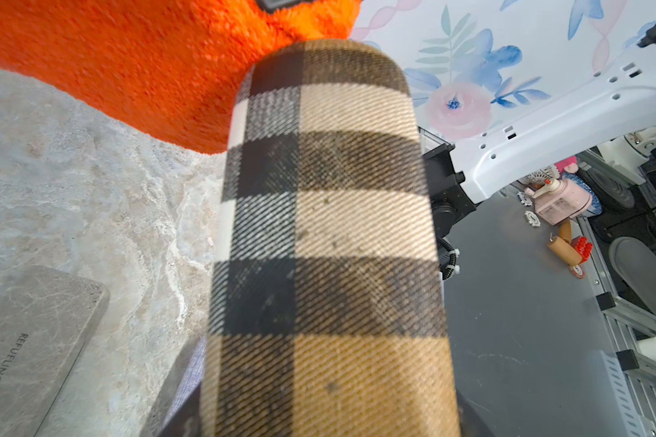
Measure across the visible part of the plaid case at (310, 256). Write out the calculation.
Real size ≈ 5.6 cm
Edge pixels: (216, 256), (437, 256)
Size in the image = 437 - 216 = 221 px
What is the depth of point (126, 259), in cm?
31.9
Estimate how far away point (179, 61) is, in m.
0.111
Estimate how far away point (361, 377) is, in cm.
6.2
